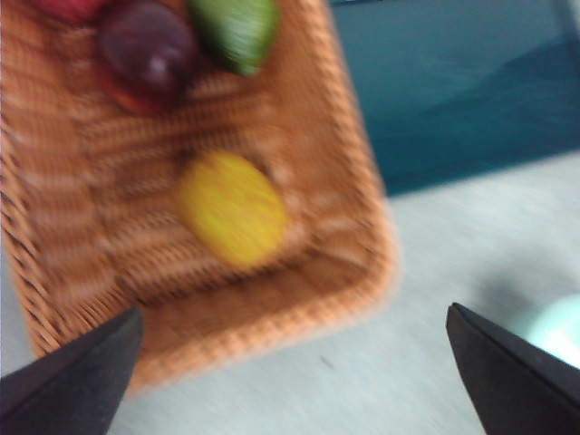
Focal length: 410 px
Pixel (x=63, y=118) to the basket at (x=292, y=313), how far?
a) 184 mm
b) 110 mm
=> a) 184 mm
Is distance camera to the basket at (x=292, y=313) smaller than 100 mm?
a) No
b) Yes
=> a) No
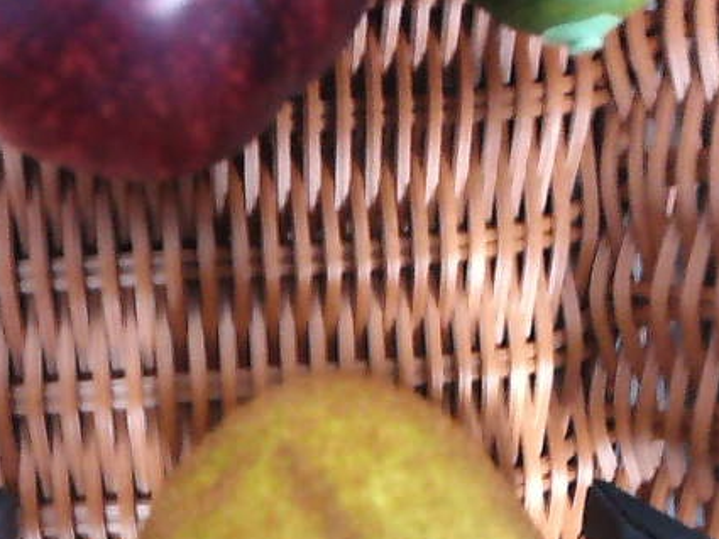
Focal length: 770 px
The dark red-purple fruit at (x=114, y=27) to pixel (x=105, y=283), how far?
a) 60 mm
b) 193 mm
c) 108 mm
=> a) 60 mm
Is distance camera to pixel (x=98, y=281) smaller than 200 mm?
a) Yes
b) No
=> a) Yes
